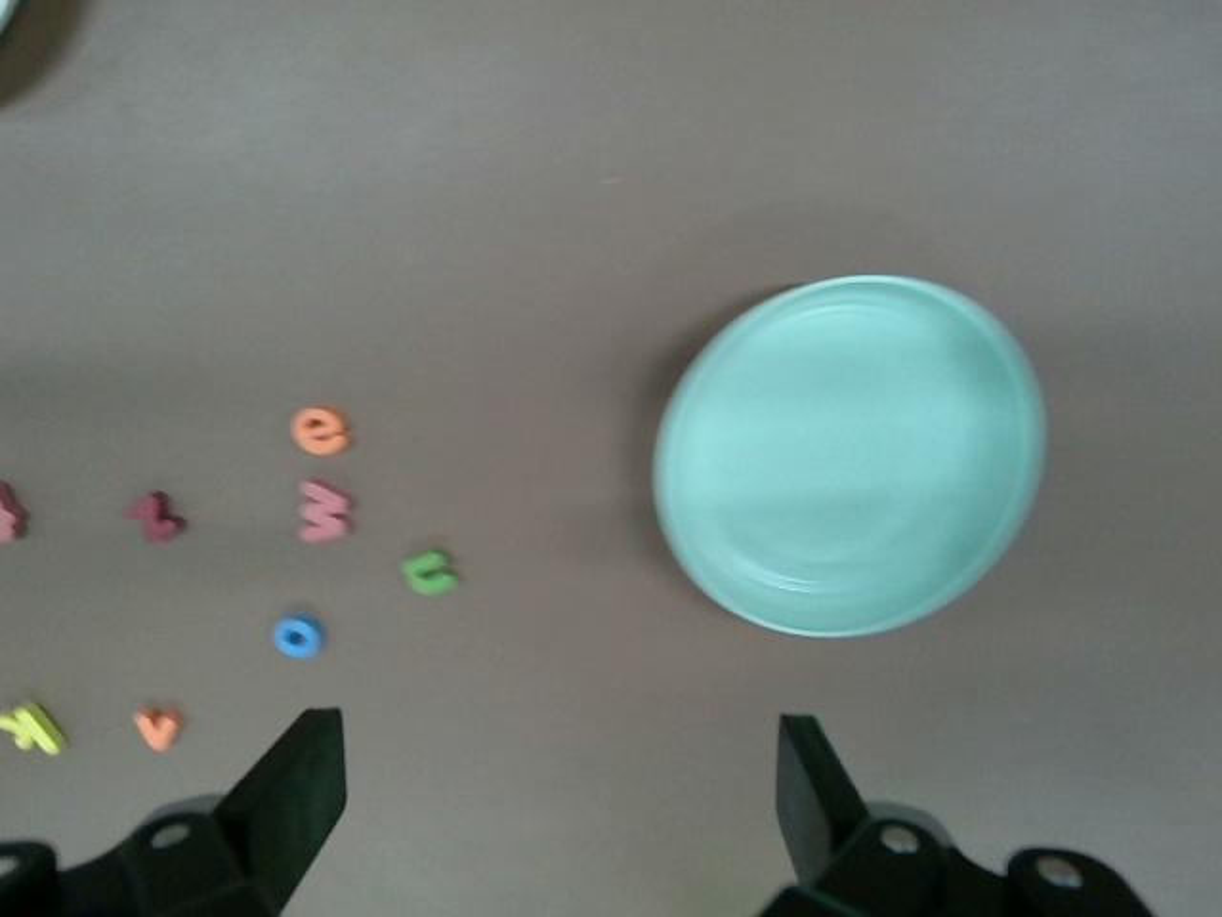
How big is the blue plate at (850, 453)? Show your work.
Physical size ~ 20.5 cm
Opposite edges: (655, 456), (1041, 456)
Size in the image = 1041 - 655 = 386 px
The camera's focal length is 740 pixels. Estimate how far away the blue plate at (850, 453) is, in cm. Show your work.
Distance = focal length * physical size / size in the image = 740 * 20.5 / 386 = 39.3 cm
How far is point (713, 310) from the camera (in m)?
0.382
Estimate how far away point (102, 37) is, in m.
0.338
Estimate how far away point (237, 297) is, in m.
0.375
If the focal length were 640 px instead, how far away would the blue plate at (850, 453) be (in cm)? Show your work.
Distance = focal length * physical size / size in the image = 640 * 20.5 / 386 = 34.0 cm
